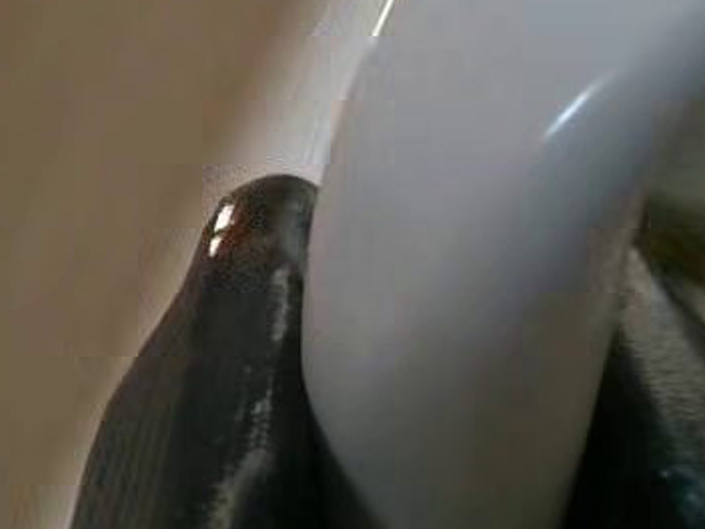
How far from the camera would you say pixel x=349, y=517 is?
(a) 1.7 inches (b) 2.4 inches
b
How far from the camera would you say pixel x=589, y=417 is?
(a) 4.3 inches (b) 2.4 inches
b
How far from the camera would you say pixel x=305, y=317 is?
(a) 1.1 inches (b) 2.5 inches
b
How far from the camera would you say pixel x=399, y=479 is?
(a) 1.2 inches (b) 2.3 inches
b
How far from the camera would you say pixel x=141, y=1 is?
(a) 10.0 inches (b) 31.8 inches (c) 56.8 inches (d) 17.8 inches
b
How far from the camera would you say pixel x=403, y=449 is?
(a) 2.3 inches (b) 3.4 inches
a
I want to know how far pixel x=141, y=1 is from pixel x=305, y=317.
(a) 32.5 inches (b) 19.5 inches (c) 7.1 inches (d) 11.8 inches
a
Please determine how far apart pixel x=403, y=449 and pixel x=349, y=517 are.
0.3 inches
